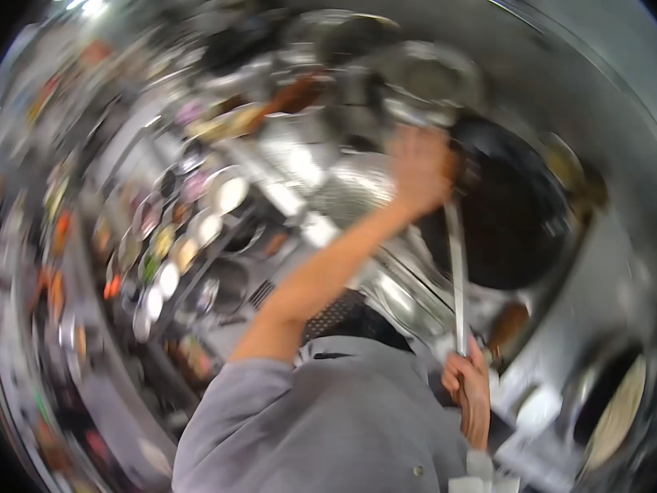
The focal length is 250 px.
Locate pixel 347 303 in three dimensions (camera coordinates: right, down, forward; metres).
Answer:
(0.116, 0.348, 1.504)

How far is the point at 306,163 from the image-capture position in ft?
2.82

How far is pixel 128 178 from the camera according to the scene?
2076 mm

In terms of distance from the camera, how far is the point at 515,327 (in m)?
0.57

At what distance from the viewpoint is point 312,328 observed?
58.72 inches

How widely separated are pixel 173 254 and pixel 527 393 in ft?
4.12

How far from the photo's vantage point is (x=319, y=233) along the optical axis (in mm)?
713

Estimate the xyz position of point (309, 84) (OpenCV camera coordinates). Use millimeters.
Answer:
(-67, -510, 675)

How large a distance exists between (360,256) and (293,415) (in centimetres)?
23.4

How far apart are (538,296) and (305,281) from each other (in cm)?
70.5

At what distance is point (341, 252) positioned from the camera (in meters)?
0.35

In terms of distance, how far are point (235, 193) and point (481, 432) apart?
84.8 centimetres

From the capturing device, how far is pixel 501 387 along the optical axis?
0.53m

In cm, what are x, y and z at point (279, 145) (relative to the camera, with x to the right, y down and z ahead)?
(-18.4, -36.7, 85.8)

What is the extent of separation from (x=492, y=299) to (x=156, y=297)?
3.693 ft

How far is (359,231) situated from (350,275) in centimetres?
6.6

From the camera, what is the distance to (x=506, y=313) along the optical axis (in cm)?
59.2

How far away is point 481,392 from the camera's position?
293mm
